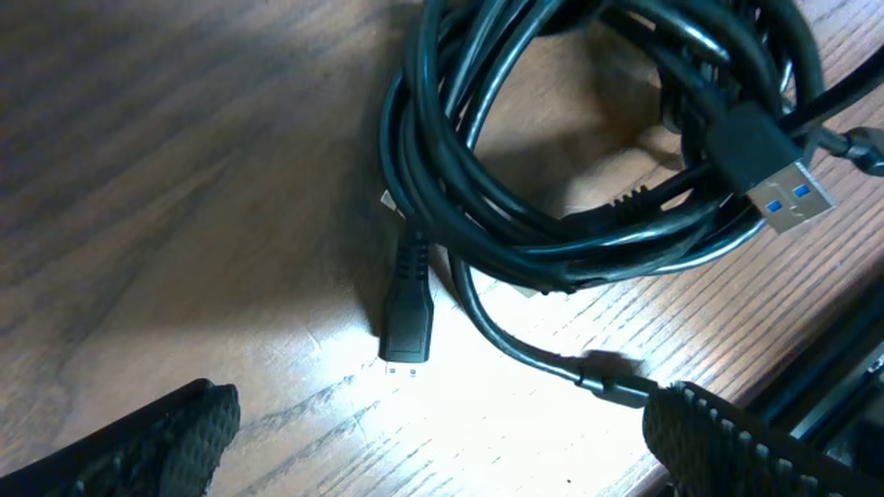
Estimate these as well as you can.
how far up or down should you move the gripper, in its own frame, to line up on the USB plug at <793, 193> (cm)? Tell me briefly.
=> That's 3.9 centimeters up, gripper frame.
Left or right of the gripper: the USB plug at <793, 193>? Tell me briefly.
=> Right, I think.
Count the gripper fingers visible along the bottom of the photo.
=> Two
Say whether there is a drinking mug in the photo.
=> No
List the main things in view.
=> Coiled black cables, plugs, wooden surface, gripper fingers
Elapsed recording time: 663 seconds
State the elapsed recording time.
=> The elapsed recording time is 663 seconds.
